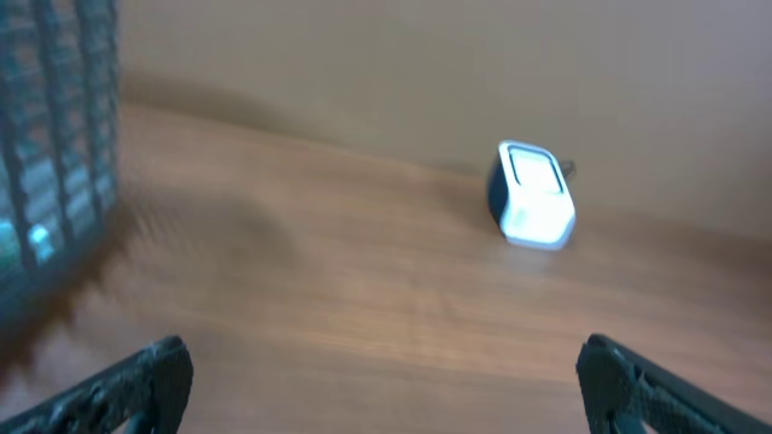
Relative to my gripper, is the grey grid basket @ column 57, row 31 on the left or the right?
Left.

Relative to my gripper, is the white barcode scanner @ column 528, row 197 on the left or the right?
Right.

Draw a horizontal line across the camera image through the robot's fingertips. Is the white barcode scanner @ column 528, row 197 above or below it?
Above.

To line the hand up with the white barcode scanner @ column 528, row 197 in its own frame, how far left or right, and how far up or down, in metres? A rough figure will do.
0.18 metres right, then 0.12 metres down.

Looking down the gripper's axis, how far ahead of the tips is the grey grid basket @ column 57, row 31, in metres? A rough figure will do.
0.17 metres.

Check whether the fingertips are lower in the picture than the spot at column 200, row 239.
Yes.

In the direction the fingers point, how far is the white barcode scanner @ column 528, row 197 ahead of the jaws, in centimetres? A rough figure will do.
38 centimetres.

